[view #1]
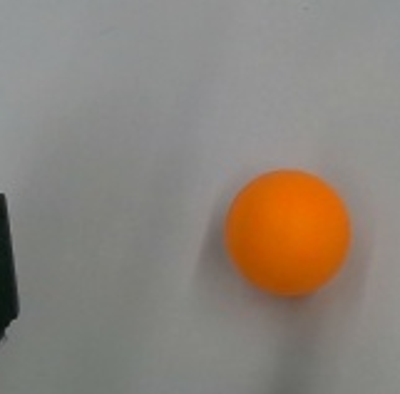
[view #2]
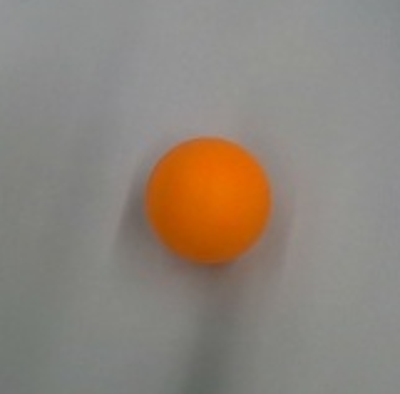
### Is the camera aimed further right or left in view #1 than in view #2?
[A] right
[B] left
[B]

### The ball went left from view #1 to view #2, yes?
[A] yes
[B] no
[A]

